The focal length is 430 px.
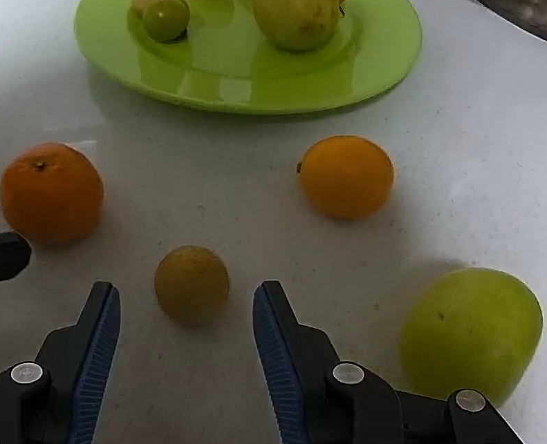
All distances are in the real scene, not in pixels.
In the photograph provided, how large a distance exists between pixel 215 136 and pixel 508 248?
152 mm

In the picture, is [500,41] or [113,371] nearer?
[113,371]

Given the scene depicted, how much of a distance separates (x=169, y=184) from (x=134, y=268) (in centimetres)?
4.3

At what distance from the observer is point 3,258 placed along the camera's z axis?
11.3 centimetres

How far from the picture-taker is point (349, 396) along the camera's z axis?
78mm

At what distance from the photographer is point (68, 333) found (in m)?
0.09

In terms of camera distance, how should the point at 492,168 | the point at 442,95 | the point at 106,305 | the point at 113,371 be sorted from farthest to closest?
1. the point at 442,95
2. the point at 492,168
3. the point at 113,371
4. the point at 106,305

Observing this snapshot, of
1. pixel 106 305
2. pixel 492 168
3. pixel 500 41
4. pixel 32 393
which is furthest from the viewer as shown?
pixel 500 41

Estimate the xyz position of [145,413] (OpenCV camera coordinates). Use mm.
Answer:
(-40, 66, 129)

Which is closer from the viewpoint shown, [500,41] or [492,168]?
[492,168]

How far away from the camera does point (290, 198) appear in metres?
0.18

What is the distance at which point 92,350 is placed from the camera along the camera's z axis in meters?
0.09

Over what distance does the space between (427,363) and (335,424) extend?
5.6cm

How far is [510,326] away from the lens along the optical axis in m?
0.11

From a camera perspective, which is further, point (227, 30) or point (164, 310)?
point (227, 30)

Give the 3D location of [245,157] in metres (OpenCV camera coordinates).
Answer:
(-0.013, -0.030, 0.194)

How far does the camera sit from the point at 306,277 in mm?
163

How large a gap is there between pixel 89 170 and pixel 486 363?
15.2cm

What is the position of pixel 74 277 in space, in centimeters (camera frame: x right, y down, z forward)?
(-7.7, 2.3, 15.2)

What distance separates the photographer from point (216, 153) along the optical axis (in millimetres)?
194

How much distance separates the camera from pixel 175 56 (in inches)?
8.82

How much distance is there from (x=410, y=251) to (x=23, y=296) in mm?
158
